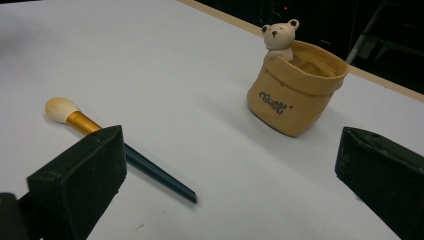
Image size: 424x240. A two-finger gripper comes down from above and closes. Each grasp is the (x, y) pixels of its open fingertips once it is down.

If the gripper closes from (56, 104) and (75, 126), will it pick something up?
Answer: No

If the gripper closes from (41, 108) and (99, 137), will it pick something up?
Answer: Yes

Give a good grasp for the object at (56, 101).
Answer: [[52, 132], [91, 108]]

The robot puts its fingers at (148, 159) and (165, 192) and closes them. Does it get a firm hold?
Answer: No

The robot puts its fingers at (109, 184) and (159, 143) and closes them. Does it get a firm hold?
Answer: Yes

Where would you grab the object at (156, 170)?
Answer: [[144, 191], [171, 164]]

